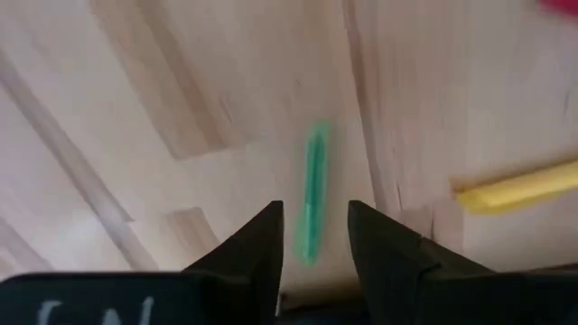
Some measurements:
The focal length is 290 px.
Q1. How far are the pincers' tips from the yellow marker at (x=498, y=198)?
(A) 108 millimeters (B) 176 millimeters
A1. (A)

